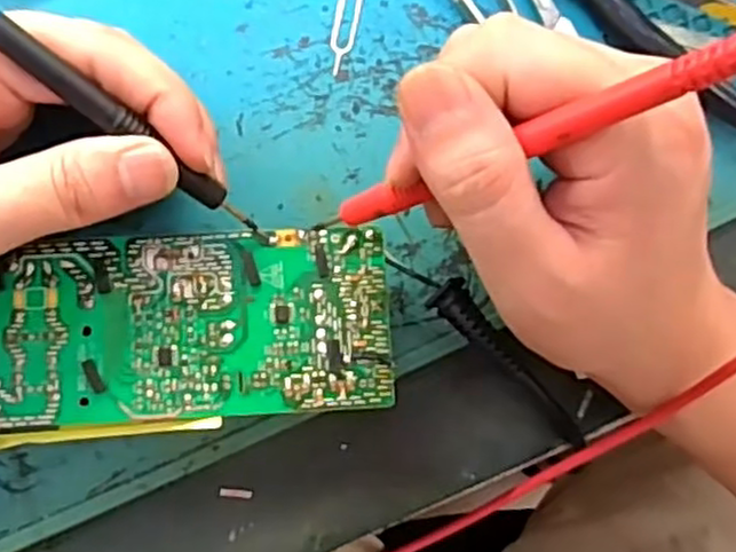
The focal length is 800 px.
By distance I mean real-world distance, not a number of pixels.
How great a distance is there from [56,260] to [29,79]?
0.195 feet

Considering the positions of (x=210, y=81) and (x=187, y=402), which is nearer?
(x=187, y=402)

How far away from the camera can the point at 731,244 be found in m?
0.287

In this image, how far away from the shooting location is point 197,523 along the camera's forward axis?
0.259m

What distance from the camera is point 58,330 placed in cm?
24.0

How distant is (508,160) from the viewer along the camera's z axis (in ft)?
0.607

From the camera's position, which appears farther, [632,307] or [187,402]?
[187,402]

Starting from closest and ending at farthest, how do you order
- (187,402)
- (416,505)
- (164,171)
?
(164,171), (187,402), (416,505)

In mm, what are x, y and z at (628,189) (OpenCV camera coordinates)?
(60, -20, 187)

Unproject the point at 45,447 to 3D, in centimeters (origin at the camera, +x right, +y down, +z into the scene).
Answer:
(-10.5, 5.6, 25.6)

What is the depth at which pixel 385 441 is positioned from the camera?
26.7 centimetres

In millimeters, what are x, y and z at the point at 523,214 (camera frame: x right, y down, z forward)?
(36, -14, 187)

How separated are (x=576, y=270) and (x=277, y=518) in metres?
0.131

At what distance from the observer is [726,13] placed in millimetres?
290

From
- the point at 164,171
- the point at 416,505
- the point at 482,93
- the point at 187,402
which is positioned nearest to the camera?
the point at 482,93

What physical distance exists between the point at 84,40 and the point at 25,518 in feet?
0.496

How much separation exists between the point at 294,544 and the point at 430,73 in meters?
0.157

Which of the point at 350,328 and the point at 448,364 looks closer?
the point at 350,328

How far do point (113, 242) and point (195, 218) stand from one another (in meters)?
0.033

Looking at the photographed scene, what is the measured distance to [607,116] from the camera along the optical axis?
0.579ft

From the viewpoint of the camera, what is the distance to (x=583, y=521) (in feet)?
1.802

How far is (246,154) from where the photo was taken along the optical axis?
274 mm

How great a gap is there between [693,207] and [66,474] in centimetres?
20.3
